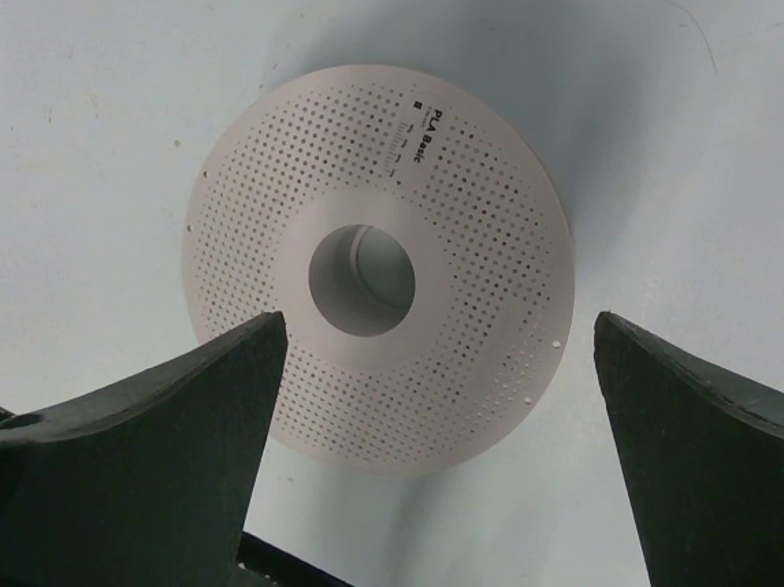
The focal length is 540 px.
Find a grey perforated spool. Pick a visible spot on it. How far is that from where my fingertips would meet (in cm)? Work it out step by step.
Where the fingertips would meet: pixel (438, 322), depth ≈ 14.9 cm
Grey perforated spool: pixel (359, 148), depth ≈ 24.4 cm
Ahead = object depth - fingertip depth = 24.4 - 14.9 = 9.5 cm
Right of the fingertips ≈ -3.7 cm
Down from the fingertips ≈ -6.9 cm
Total distance = √(ahead² + right² + down²) = √(9.5² + (-3.7)² + (-6.9)²) = 12.3 cm
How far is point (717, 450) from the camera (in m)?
0.082
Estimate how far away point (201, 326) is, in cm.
27.9
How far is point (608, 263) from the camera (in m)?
0.291
